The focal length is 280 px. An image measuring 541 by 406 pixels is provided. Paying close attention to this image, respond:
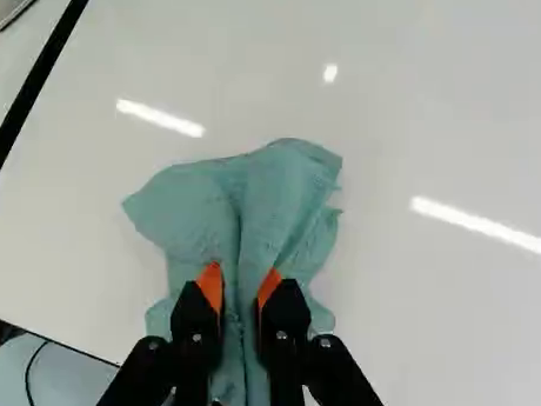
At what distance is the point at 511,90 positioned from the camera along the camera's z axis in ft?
1.01

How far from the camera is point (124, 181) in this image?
24.0 cm

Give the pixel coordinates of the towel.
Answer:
(259, 195)

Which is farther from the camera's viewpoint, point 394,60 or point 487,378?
point 394,60

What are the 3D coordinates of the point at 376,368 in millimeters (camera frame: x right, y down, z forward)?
(82, 129, 218)

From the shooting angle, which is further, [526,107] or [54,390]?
[54,390]

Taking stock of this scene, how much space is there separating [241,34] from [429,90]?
196mm

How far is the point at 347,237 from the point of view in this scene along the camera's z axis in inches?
9.71

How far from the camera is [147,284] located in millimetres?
213

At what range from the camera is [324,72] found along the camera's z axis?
296 mm

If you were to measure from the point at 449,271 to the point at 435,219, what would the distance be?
4.5 cm

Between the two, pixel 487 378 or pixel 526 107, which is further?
pixel 526 107

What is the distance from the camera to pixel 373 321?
22.8 cm

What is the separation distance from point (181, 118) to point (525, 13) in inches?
15.24

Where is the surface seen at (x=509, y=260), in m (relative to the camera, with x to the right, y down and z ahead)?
(0.203, 0.050, 0.257)

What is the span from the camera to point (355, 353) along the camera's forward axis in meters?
0.22

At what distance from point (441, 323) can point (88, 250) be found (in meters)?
0.29

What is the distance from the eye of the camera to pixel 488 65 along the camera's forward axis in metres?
0.31
